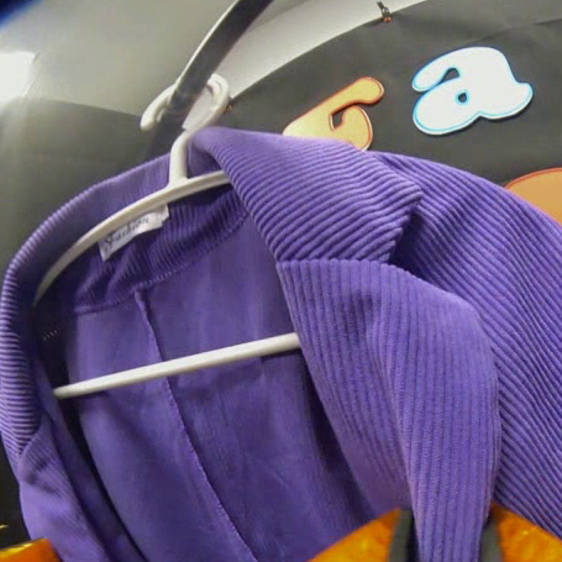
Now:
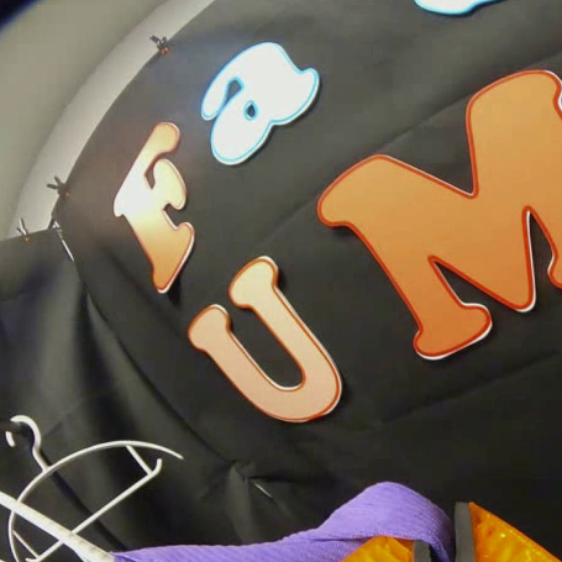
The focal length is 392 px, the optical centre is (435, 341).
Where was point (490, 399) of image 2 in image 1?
out of view
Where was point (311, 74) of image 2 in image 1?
[526, 89]
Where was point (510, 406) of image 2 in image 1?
out of view
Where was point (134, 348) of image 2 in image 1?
hidden
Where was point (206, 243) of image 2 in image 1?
hidden
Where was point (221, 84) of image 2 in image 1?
[439, 67]
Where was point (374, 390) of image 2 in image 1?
hidden
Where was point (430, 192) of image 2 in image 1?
out of view
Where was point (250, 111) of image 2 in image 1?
[461, 97]
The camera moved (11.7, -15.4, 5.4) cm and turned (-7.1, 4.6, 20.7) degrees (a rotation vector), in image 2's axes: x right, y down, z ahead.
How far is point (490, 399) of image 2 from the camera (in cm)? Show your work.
In image 1: out of view, so can't triangulate
Depth: about 61.6 cm
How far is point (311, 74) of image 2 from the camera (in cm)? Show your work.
In image 1: (526, 89)
Lens distortion: too large to triangulate
Depth: about 48.4 cm
